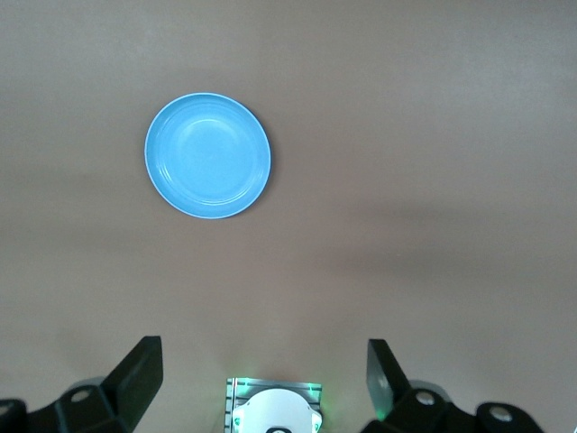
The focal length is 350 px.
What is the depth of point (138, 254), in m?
0.626
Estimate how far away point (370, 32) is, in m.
0.523
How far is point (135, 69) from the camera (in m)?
0.535
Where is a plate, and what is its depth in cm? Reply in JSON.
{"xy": [207, 149], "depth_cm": 56.5}
